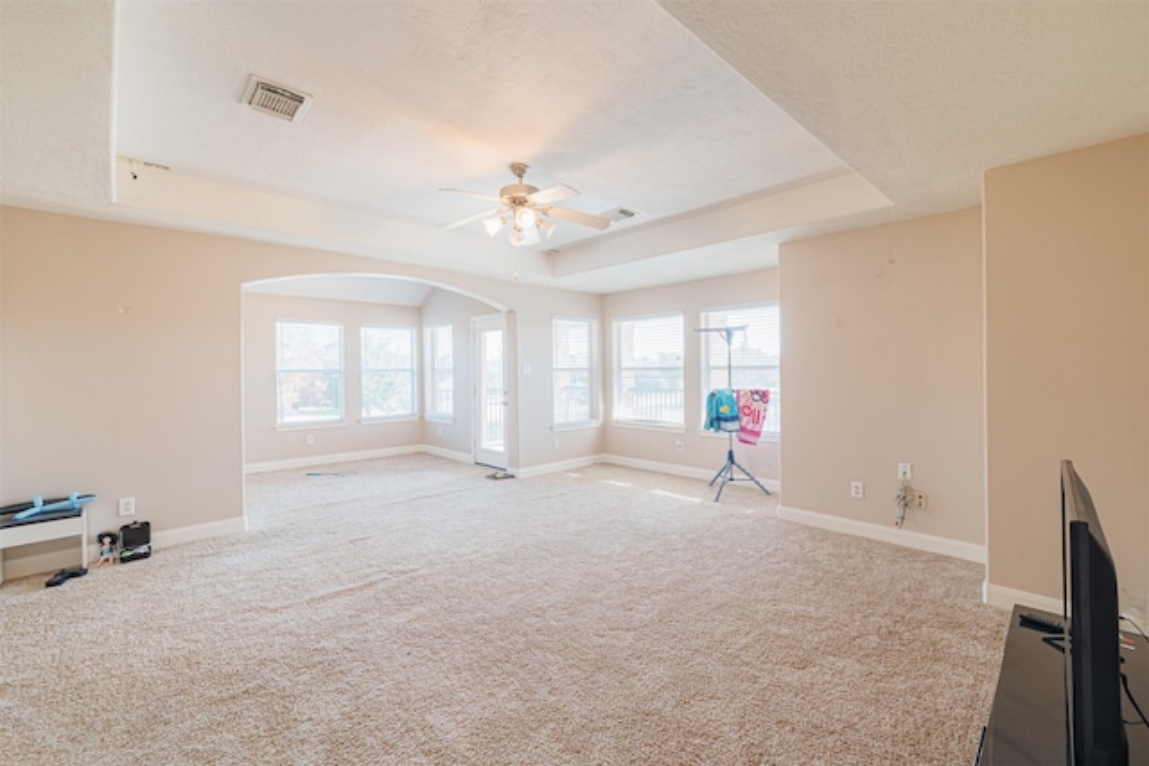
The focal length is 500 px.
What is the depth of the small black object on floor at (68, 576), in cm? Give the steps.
Edge pixels: (44, 585), (86, 567)
Actual span ≈ 30.1 cm
Span in pixels = √((86 - 44)² + (585 - 567)²) = 46 px
Depth = focal length × actual span / span in pixels = 500 × 30.1 / 46 = 327.2 cm
